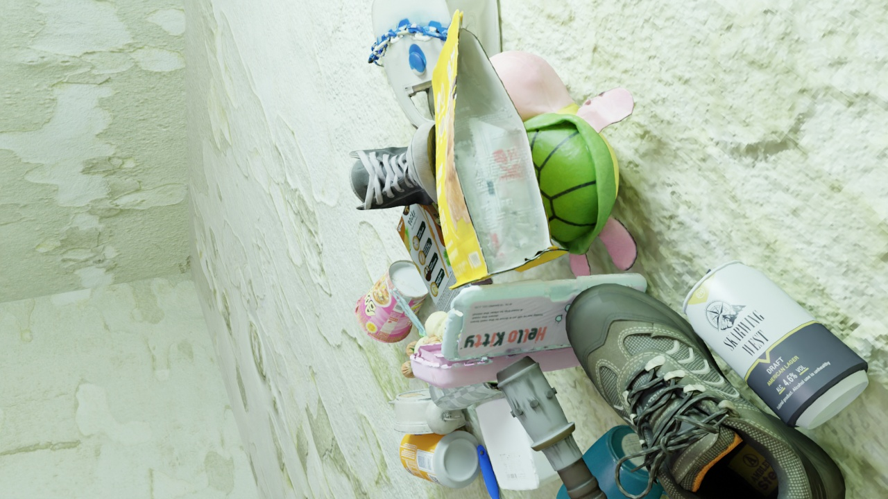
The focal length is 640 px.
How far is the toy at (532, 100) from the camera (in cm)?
60.2
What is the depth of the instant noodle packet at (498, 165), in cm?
58.3
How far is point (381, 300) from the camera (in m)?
0.926
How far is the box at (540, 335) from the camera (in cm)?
58.0
